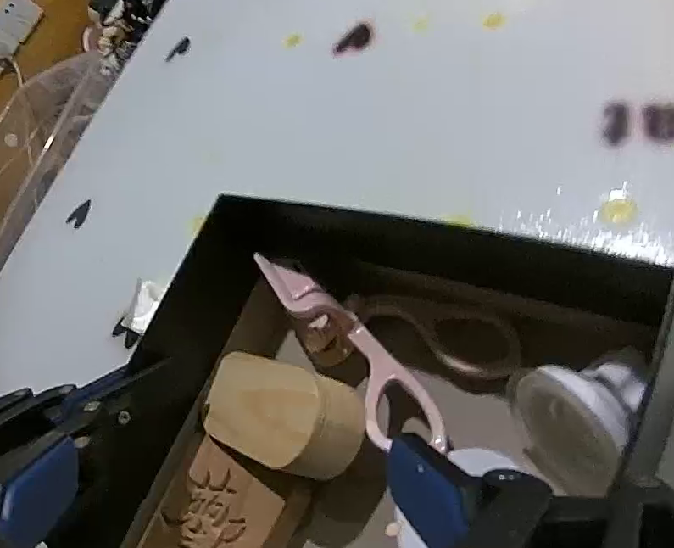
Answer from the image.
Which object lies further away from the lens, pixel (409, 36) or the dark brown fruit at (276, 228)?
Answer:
No dark brown fruit in view
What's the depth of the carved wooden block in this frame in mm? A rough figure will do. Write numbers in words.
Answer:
Two hundred forty-seven millimetres
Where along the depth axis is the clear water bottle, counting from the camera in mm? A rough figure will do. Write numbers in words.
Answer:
Not in this picture
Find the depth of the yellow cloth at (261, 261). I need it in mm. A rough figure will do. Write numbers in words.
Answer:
Not found
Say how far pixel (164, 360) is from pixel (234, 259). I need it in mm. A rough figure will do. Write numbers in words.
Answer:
Fifty-six millimetres
